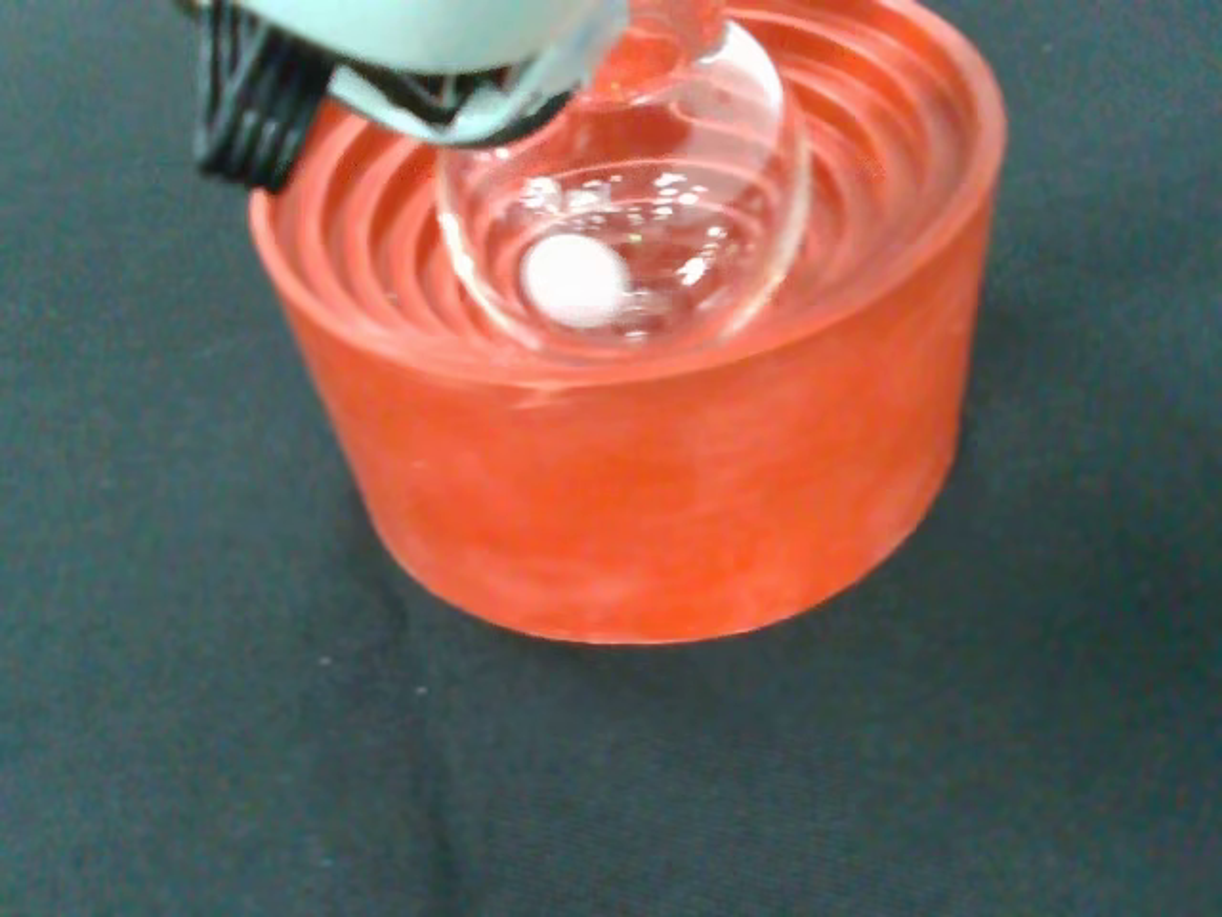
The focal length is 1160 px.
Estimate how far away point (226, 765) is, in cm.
15.0
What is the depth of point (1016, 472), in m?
0.169
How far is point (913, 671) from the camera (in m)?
0.148
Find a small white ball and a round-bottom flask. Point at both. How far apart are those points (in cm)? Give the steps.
Small white ball: pixel (575, 277), depth: about 14.5 cm
Round-bottom flask: pixel (638, 224), depth: about 14.6 cm
Gap across the image: about 1.0 cm
Depth gap = 14.6 - 14.5 = 0.1 cm
Distance = sqrt(gap across the image^2 + depth gap^2) = sqrt(1.0^2 + 0.1^2) = 1.0 cm
